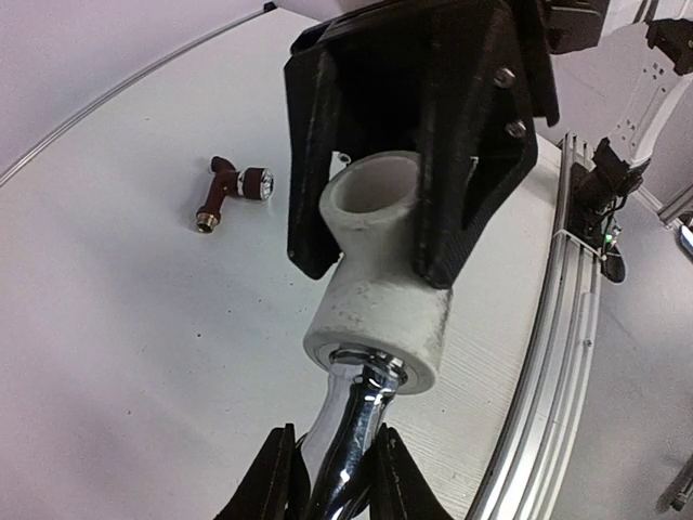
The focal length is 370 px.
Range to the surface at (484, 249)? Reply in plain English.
The distance from the camera to the surface at (484, 249) is 18.0 inches.
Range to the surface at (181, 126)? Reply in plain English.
The distance from the camera to the surface at (181, 126) is 18.6 inches.
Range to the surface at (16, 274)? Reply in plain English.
The distance from the camera to the surface at (16, 274) is 12.4 inches.
